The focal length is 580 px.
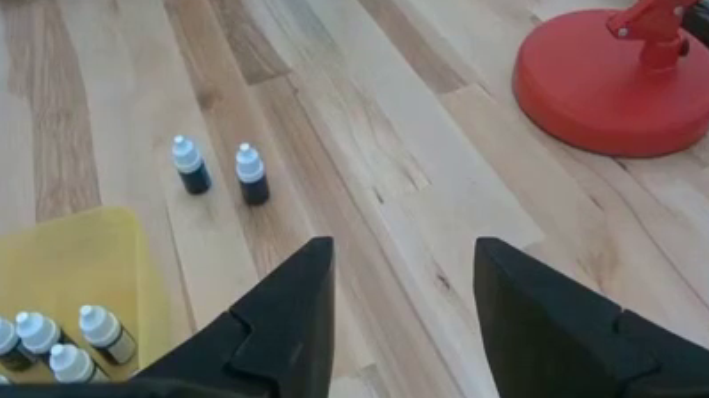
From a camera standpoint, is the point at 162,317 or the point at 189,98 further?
the point at 189,98

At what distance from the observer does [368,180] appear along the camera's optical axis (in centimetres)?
40.7

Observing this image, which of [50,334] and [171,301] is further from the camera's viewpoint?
[171,301]

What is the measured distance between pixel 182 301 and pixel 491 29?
0.344 meters

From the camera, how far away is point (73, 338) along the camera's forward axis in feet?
1.145

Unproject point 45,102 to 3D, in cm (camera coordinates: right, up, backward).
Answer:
(-26.8, 8.4, -49.1)

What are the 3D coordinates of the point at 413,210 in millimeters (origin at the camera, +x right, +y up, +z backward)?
(39, -7, -388)

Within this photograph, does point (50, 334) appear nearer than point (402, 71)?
Yes

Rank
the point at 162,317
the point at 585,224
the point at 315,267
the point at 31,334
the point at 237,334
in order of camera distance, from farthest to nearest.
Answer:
1. the point at 585,224
2. the point at 162,317
3. the point at 31,334
4. the point at 315,267
5. the point at 237,334

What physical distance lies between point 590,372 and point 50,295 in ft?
1.198

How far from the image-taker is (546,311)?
76 mm

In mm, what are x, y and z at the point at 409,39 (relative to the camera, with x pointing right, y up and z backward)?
(48, 141, -503)

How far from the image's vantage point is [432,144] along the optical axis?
1.391ft

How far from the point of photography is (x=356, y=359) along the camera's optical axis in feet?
1.073

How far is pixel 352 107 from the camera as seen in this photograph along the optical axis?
456mm

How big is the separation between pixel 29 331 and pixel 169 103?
0.735 feet

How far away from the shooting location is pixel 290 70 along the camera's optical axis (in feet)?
1.613

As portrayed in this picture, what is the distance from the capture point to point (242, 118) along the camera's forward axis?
45.7 centimetres

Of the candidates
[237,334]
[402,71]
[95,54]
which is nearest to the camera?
[237,334]

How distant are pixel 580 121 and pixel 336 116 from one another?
178 millimetres

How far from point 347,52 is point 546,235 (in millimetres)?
238

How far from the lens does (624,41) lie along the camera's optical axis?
436 millimetres

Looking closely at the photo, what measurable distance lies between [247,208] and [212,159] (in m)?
0.059
